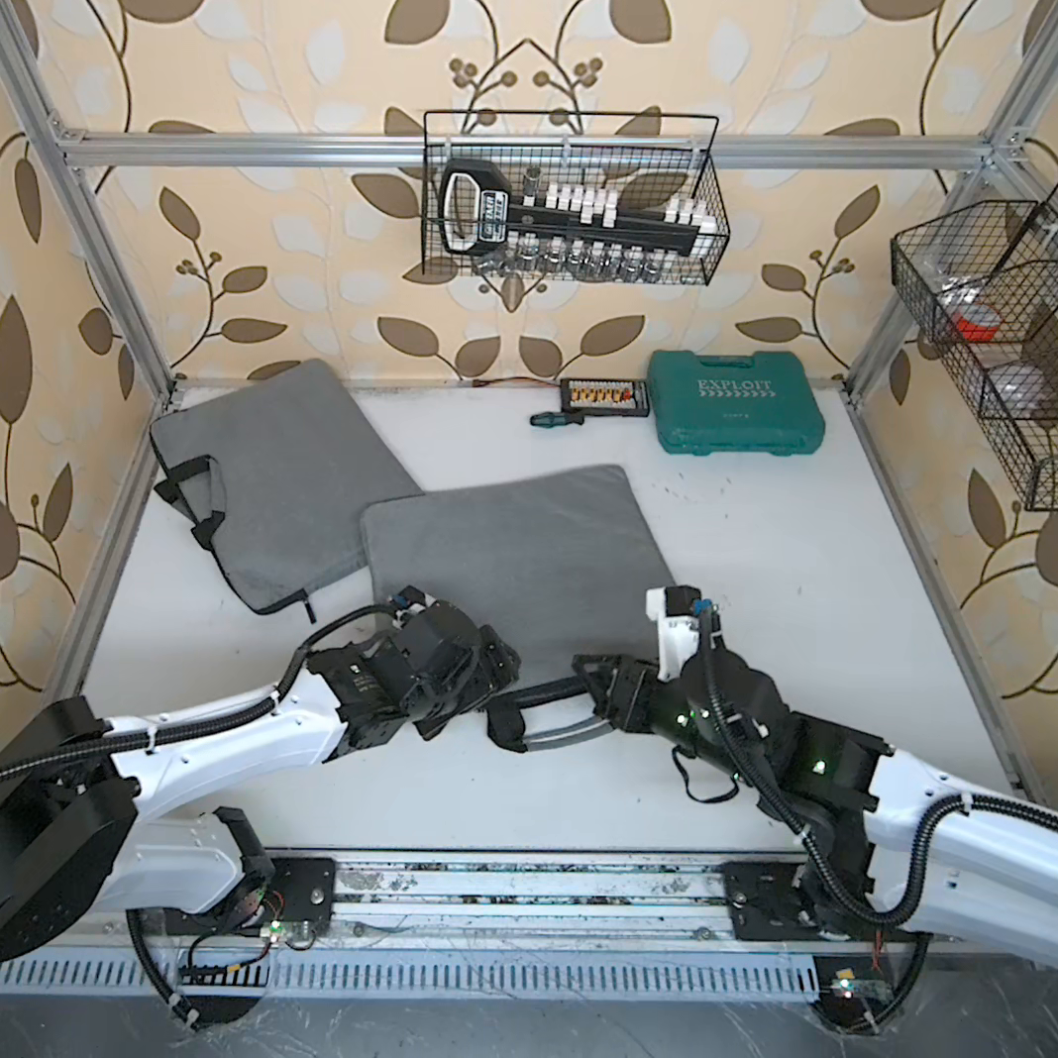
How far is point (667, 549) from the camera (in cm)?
104.1
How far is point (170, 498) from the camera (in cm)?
107.0
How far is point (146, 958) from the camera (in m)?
0.719
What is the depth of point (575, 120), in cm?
92.5
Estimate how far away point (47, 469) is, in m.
0.964
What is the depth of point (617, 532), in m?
1.015
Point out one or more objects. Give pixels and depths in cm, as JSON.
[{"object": "red item in basket", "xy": [978, 322], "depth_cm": 82.5}, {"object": "black screwdriver bit set", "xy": [621, 398], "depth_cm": 119.0}, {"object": "black socket holder rail", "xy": [479, 208], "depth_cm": 85.8}, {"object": "green plastic tool case", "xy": [703, 402], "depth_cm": 114.2}]
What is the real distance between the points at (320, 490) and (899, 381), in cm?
94.2
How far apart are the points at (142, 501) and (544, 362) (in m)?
0.677
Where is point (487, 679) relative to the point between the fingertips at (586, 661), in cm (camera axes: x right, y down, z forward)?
-10.8, 0.7, -4.2
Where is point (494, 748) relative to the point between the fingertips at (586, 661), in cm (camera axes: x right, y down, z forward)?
-9.6, 12.1, 6.8
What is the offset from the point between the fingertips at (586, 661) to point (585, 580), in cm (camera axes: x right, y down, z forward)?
2.7, -5.9, 16.9
